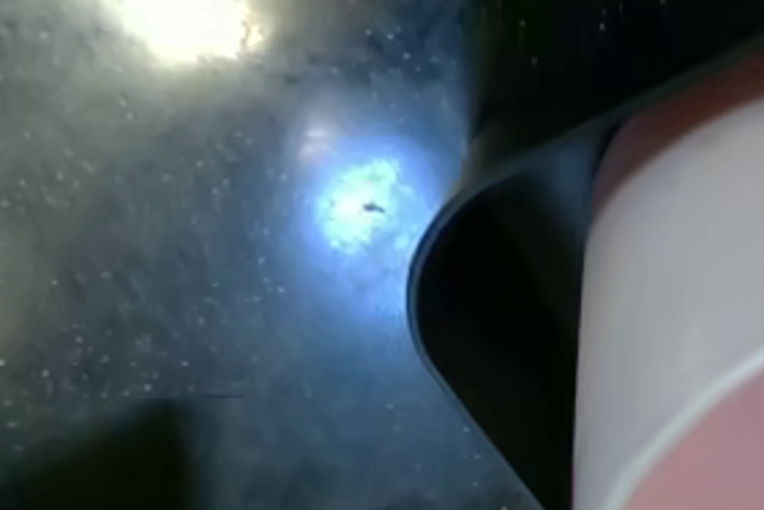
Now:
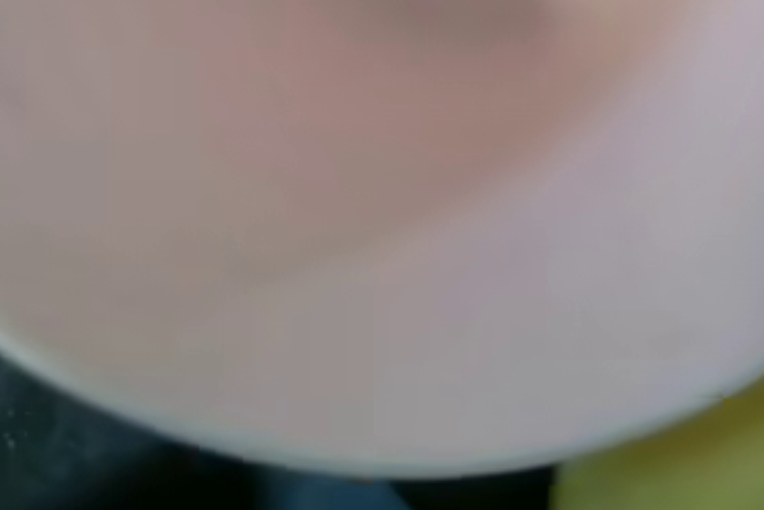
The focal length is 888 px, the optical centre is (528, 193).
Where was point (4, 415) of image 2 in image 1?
out of view
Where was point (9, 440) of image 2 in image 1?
out of view
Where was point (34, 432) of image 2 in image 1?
out of view
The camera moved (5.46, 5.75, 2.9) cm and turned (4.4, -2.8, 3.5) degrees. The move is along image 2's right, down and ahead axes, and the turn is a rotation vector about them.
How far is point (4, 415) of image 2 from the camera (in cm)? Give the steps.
Same point in image 1: out of view, so can't triangulate
Depth ≈ 15.7 cm
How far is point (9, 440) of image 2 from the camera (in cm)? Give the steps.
Same point in image 1: out of view, so can't triangulate
Depth ≈ 15.9 cm
